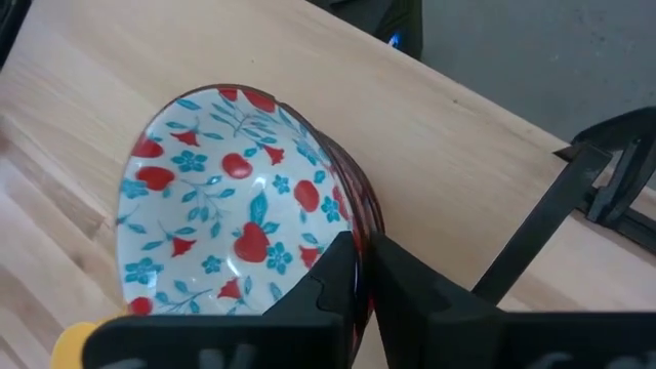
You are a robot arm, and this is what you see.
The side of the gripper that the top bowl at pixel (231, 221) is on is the left.
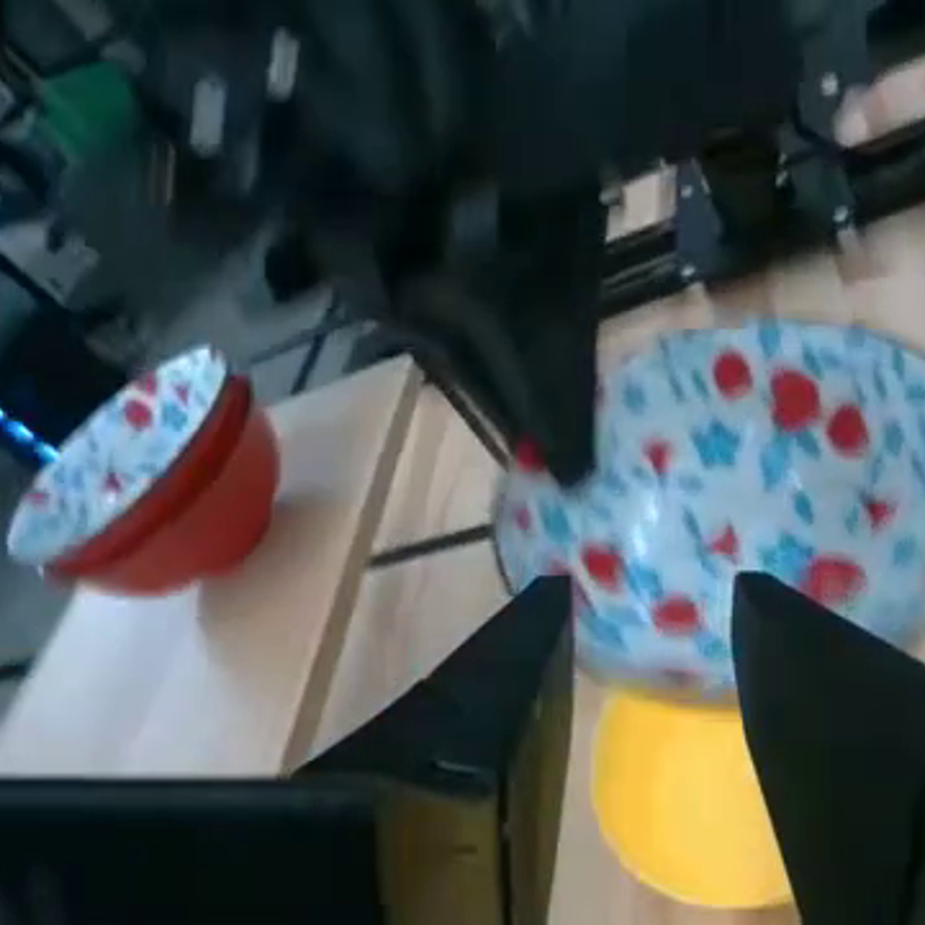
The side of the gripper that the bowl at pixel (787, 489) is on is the right.
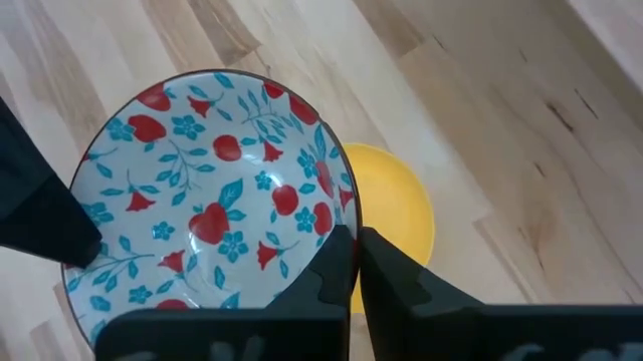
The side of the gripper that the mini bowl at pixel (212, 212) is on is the left.
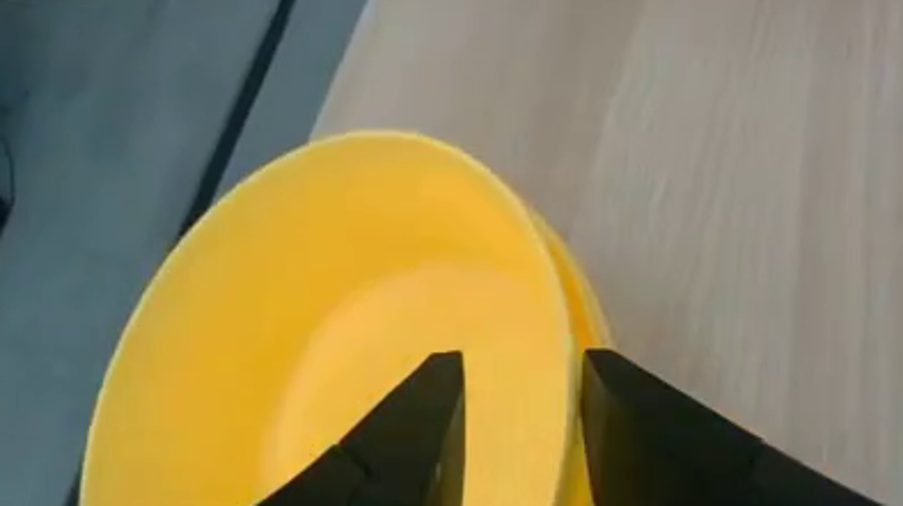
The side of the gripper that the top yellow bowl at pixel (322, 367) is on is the left.
